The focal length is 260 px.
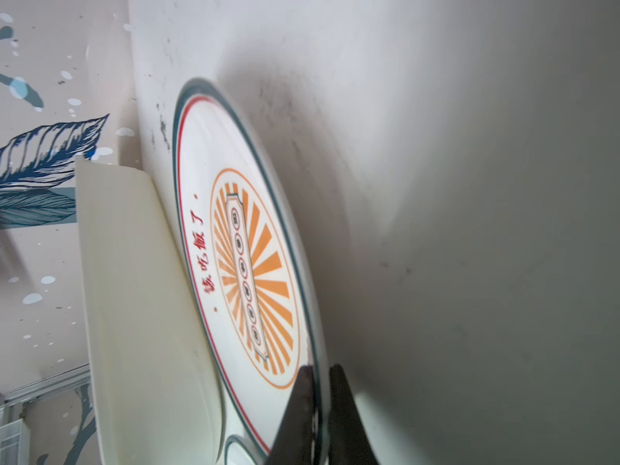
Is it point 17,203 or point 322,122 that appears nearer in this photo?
point 322,122

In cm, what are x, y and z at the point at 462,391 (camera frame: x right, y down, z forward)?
(3.7, 3.6, 6.2)

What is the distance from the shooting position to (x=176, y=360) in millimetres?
251

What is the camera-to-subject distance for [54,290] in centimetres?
64.9

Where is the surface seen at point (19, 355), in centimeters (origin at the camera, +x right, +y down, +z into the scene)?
(-75.3, 29.7, 71.6)

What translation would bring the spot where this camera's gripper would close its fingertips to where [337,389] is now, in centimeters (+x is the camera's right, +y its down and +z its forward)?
(0.5, -0.5, -1.5)

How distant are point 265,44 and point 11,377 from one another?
1105mm

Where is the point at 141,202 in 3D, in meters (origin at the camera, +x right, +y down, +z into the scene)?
(-0.236, -0.040, 0.378)

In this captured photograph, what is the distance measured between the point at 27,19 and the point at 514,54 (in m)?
0.577

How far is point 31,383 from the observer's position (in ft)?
2.609

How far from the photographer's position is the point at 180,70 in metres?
0.221

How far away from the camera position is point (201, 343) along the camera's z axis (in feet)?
0.898

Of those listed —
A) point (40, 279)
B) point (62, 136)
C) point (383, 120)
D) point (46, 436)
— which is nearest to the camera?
point (383, 120)

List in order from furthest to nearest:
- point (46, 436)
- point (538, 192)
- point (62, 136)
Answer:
point (46, 436) → point (62, 136) → point (538, 192)

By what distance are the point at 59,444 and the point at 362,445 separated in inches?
43.23

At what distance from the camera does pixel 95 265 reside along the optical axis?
273 mm

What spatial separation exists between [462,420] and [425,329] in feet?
0.070

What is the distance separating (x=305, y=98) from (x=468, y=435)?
4.03 inches

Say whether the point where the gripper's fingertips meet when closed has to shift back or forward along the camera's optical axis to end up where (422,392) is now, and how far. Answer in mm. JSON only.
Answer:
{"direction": "back", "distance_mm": 23}

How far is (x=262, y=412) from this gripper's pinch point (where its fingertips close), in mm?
88

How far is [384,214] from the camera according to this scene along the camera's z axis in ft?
0.238

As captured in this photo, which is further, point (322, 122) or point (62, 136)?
point (62, 136)

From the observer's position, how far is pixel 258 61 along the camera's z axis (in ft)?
0.370

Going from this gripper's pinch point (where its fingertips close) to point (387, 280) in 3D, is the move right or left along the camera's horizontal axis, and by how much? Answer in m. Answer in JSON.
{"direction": "right", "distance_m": 0.020}

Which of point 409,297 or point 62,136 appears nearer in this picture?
point 409,297

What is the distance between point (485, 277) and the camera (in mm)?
54

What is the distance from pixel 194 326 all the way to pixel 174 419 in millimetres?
77
